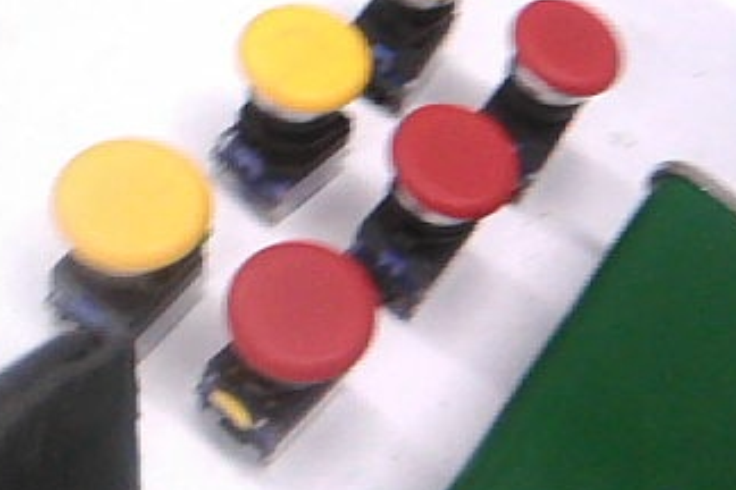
If the fingertips moved straight toward the red button near (300, 298) and could travel 10 inches, would they reach it? Answer yes or no. -> Yes
Which way must the yellow button near (130, 200) move to reach the red button near (300, 298), left or right? -> Right
Ignoring left and right, is the red button near (300, 298) up or down from the yellow button near (130, 200) in the picture? -> Down
